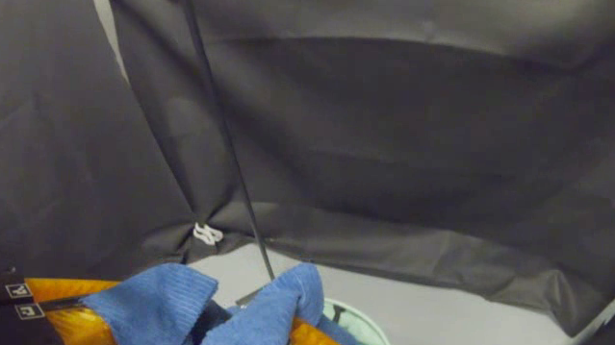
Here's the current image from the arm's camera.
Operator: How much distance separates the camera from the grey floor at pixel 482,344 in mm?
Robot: 778 mm
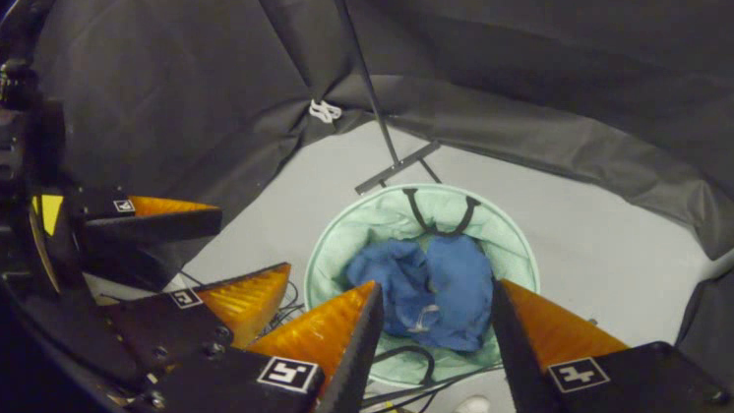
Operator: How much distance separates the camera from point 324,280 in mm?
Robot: 711 mm
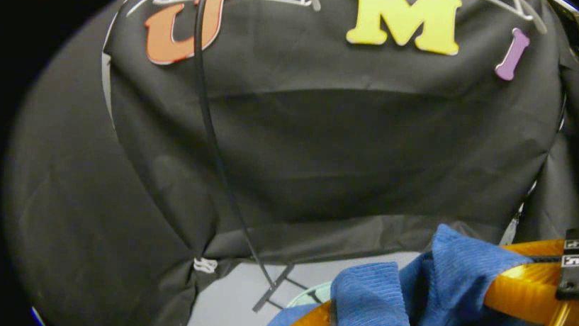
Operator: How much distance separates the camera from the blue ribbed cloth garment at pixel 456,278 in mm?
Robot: 95 mm
